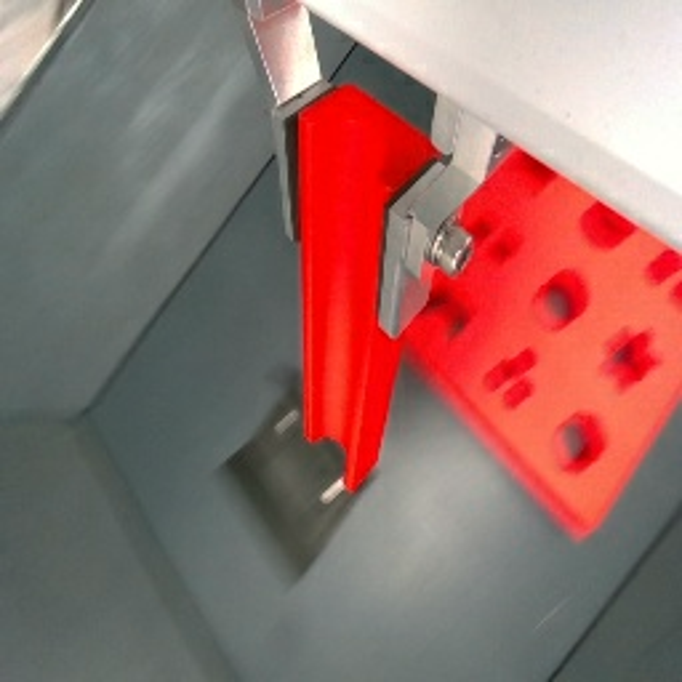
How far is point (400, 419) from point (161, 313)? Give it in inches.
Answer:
12.1 inches
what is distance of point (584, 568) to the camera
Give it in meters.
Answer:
0.386 meters
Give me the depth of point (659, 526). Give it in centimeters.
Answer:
37.7 centimeters
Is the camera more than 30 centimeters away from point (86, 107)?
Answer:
yes
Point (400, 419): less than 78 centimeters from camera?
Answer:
yes
